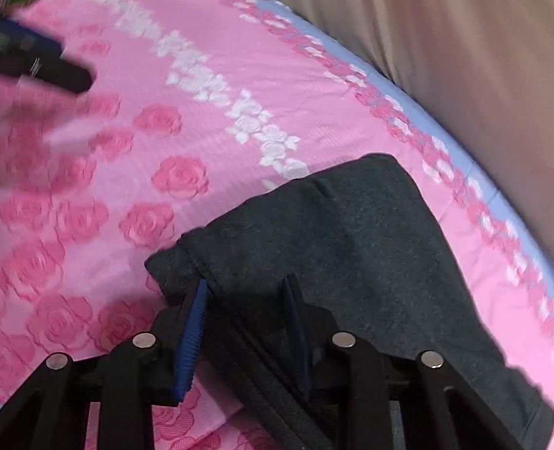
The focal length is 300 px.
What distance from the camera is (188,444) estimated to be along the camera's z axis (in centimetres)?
10.2

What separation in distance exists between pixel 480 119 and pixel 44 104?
592 mm

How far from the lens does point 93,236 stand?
133 millimetres

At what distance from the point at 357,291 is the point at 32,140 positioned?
0.220 m

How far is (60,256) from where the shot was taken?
0.118 m

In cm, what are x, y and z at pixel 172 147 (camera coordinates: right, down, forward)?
(-7.1, -5.3, 19.0)

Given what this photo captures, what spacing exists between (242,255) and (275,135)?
0.137m

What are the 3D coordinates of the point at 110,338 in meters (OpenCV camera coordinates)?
(-0.071, 0.051, 0.110)

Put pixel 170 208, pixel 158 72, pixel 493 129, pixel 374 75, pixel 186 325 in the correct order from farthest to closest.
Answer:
1. pixel 374 75
2. pixel 493 129
3. pixel 158 72
4. pixel 170 208
5. pixel 186 325

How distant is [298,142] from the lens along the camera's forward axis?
0.253m

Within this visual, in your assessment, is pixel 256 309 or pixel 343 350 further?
pixel 256 309

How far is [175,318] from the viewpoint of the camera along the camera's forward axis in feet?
0.300

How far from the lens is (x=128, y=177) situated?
0.534ft

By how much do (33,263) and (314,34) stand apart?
0.603m

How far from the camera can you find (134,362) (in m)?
0.067

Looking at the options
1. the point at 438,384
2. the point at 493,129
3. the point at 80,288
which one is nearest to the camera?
the point at 438,384

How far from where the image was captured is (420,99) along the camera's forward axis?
500 mm

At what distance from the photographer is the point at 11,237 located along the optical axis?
108mm

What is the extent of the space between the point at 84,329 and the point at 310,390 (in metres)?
0.100

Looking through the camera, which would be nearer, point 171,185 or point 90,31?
point 171,185

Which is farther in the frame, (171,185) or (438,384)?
(171,185)

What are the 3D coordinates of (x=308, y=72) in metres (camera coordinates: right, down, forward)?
(0.046, -0.200, 0.359)

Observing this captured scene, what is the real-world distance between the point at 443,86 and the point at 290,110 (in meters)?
0.354
